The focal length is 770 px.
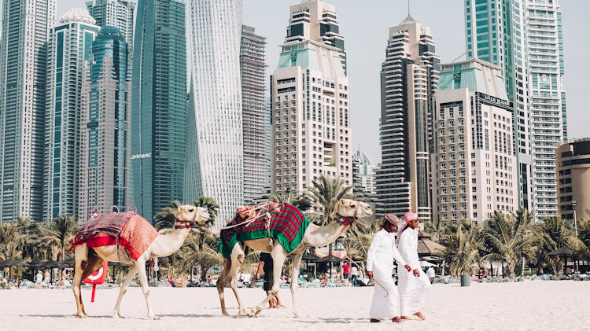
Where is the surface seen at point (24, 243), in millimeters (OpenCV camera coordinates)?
(-24627, 7098, 69875)

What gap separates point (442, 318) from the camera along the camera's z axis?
618 inches

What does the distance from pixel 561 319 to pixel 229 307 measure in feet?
32.0

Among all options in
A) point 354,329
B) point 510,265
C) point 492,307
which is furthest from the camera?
point 510,265

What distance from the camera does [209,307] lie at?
21.5 metres

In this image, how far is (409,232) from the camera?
50.5 feet

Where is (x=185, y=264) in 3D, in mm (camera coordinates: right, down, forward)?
(-7854, 7094, 54875)

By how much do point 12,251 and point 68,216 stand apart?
20.9 feet

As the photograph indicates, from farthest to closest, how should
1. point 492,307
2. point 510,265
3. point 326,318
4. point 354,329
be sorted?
point 510,265
point 492,307
point 326,318
point 354,329

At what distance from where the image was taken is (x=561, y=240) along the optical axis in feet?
183

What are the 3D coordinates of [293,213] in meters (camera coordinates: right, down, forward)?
(-0.04, 0.99, 15.88)

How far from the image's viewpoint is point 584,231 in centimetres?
4972

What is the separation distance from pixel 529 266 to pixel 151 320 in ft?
189

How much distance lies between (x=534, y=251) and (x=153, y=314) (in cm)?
4185

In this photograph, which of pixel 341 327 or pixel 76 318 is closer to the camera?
pixel 341 327

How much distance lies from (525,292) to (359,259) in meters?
24.2

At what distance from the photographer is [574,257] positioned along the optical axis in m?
49.0

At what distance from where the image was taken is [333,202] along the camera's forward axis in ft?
171

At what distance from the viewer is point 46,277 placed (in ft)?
167

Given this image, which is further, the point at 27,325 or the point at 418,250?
the point at 418,250

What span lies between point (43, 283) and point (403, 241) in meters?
40.7

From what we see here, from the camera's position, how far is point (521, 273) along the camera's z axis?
2200 inches
